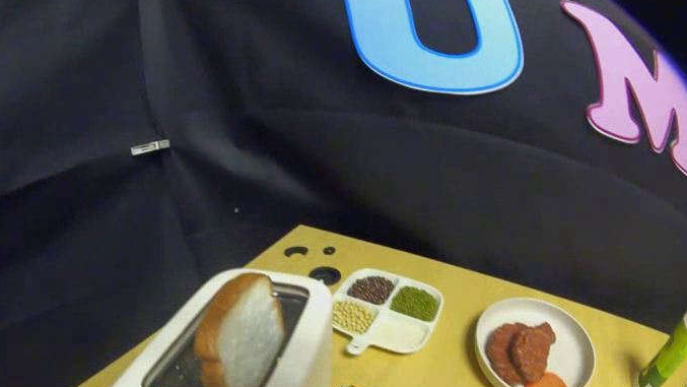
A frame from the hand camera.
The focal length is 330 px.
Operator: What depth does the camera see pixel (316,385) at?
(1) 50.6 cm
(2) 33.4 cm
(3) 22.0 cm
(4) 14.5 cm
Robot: 3
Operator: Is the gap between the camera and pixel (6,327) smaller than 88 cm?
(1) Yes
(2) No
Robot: 1
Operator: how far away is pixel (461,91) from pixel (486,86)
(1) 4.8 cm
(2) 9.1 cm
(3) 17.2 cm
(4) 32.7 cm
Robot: 1
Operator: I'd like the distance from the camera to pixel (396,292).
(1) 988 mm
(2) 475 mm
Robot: 2
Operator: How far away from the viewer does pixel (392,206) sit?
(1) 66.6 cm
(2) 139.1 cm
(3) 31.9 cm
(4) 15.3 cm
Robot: 1
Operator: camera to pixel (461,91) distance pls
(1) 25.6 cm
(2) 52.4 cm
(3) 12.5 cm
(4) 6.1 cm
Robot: 2
